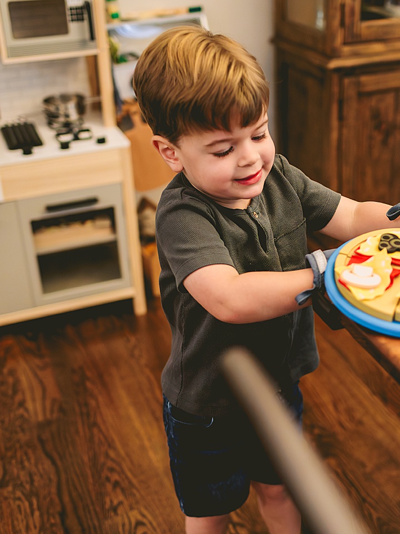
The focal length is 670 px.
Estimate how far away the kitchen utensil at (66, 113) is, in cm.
247.1
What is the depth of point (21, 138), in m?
2.311
